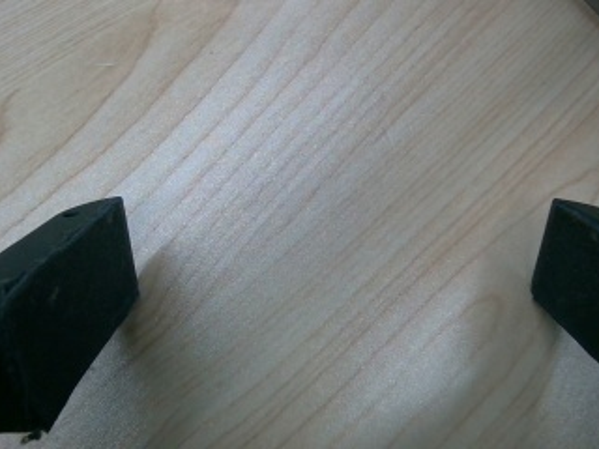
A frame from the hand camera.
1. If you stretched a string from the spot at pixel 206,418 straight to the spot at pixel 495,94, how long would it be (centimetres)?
11.5 centimetres
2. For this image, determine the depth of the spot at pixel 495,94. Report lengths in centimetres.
11.8 centimetres
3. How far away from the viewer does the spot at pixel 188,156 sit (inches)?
4.3 inches
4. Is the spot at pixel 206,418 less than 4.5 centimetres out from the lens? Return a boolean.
false
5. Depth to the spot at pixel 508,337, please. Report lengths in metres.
0.093 metres
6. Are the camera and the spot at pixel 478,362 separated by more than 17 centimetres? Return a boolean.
false
